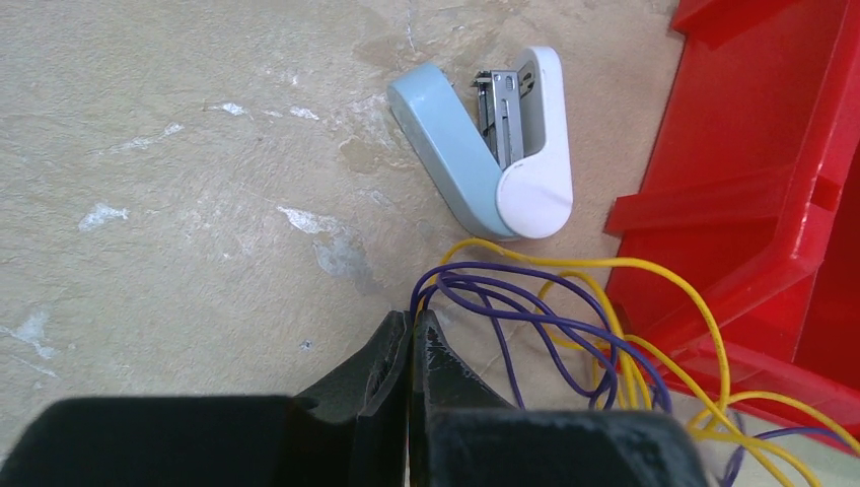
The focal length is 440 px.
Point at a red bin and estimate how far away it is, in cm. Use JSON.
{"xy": [741, 213], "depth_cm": 11.2}
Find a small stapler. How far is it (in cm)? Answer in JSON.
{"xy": [497, 164], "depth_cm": 13.7}
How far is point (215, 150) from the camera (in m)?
0.140
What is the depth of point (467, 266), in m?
0.153
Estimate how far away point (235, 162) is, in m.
0.142
